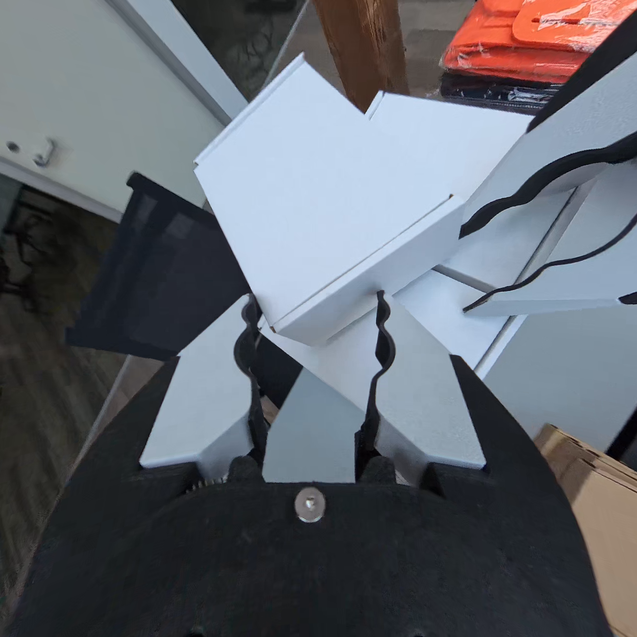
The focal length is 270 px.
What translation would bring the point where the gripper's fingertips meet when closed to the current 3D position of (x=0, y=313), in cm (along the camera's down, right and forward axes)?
(-5.7, -413.5, 331.9)

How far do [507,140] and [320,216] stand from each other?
0.13 m

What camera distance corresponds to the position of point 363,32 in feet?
2.69

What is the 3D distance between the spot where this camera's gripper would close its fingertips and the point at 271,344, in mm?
901

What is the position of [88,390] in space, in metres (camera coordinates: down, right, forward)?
(0.677, -2.152, 2.496)

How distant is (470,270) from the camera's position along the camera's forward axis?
0.538 ft

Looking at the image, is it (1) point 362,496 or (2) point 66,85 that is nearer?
(1) point 362,496

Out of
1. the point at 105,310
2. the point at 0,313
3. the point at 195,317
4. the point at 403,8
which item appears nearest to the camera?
the point at 105,310

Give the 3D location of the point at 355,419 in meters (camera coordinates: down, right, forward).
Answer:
(0.248, 0.090, 0.657)

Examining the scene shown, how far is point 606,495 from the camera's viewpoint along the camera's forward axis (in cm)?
31.4

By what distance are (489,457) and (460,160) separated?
0.599 ft

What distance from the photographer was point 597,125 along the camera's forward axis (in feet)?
0.33

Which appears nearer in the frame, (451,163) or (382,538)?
(382,538)

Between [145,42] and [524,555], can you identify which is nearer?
[524,555]

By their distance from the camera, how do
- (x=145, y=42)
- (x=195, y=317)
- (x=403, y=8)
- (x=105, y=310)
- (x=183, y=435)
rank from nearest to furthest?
1. (x=183, y=435)
2. (x=105, y=310)
3. (x=195, y=317)
4. (x=145, y=42)
5. (x=403, y=8)

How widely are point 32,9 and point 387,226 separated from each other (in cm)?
207.5

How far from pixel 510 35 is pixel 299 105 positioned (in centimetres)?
56.7

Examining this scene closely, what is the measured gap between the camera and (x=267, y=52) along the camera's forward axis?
6.794 ft

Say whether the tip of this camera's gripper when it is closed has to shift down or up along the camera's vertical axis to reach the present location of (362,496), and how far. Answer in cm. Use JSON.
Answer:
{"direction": "down", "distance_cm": 4.8}

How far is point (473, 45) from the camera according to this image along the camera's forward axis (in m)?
0.49

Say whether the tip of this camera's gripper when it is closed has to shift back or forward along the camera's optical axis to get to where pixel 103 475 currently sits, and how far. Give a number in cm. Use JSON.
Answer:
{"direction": "back", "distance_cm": 9.4}

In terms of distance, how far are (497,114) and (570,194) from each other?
68mm

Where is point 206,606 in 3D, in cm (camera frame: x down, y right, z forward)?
(4.2, -1.6, 3.9)

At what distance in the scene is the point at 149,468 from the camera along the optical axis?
60mm

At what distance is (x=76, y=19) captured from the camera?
125.0cm

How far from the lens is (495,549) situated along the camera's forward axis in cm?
4.5

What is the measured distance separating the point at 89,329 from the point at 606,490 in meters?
0.98
